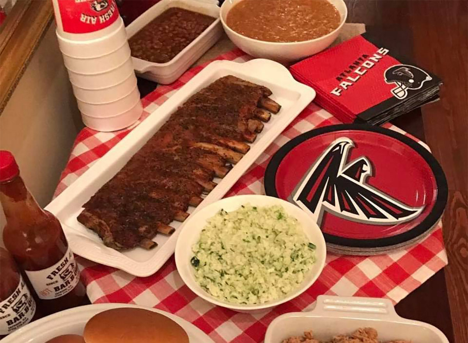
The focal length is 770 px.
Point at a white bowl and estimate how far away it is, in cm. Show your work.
Pixel: (232, 205)
Opposite edges: (176, 247), (323, 245)
Apparent size = √((323 - 176)² + (247 - 245)²) = 147 px
Physical size ≈ 16.6 cm
Depth = focal length × physical size / apparent size = 770 × 16.6 / 147 = 87.0 cm
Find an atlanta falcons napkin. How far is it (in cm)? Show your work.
Pixel: (366, 81)
Opposite edges: (290, 69), (437, 93)
Apparent size = √((437 - 290)² + (93 - 69)²) = 149 px
Physical size ≈ 20.7 cm
Depth = focal length × physical size / apparent size = 770 × 20.7 / 149 = 107.0 cm
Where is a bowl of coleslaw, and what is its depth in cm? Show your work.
Pixel: (249, 252)
Opposite edges: (176, 255), (325, 249)
Apparent size = √((325 - 176)² + (255 - 249)²) = 149 px
Physical size ≈ 16.5 cm
Depth = focal length × physical size / apparent size = 770 × 16.5 / 149 = 85.3 cm
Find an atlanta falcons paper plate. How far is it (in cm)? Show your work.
Pixel: (361, 186)
Opposite edges: (268, 163), (444, 207)
Apparent size = √((444 - 268)² + (207 - 163)²) = 181 px
Physical size ≈ 22.4 cm
Depth = focal length × physical size / apparent size = 770 × 22.4 / 181 = 95.3 cm
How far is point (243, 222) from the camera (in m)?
0.88
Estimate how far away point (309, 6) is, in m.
1.20
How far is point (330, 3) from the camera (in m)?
1.19
